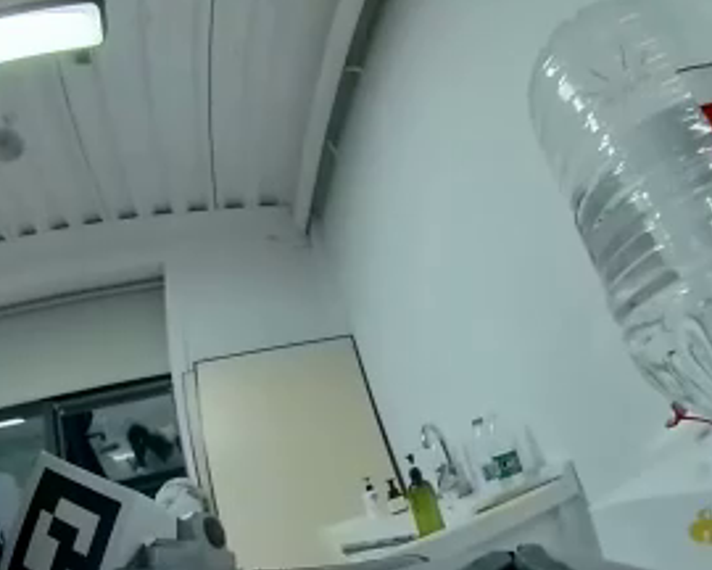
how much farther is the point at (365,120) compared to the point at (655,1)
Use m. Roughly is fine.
1.7 meters

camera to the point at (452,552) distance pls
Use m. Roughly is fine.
0.6 meters

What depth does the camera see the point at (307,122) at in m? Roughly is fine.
2.5 meters

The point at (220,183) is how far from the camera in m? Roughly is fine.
2.8 meters

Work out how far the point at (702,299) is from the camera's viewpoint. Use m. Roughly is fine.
0.2 meters

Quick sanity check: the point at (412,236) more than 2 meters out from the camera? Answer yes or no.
no

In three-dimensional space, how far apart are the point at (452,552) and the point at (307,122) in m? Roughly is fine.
2.4 meters

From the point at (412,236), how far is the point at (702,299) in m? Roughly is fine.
1.3 meters

